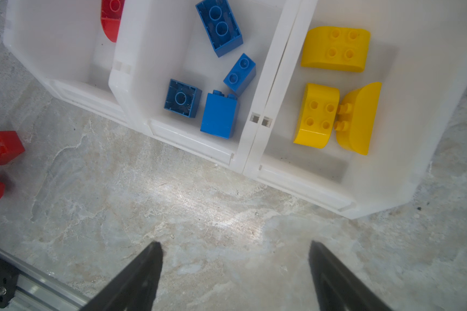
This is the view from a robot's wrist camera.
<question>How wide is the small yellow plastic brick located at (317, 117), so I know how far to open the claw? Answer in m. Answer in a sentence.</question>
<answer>In reality, the small yellow plastic brick located at (317, 117) is 0.035 m wide.</answer>
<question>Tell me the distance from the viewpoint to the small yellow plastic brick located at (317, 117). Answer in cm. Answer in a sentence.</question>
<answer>The distance between the lens and the small yellow plastic brick located at (317, 117) is 18.6 cm.</answer>
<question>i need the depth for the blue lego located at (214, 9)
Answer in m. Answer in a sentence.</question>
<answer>The z-distance from the camera to the blue lego located at (214, 9) is 0.188 m.</answer>
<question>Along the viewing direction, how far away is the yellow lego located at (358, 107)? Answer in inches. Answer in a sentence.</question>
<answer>The yellow lego located at (358, 107) lies at roughly 6.7 in from the camera.</answer>
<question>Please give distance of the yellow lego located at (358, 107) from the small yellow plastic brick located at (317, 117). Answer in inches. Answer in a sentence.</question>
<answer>The distance from the yellow lego located at (358, 107) to the small yellow plastic brick located at (317, 117) is 1.4 in.</answer>
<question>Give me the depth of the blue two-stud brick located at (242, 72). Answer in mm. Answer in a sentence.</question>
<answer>The estimated depth of the blue two-stud brick located at (242, 72) from the camera is 173 mm.</answer>
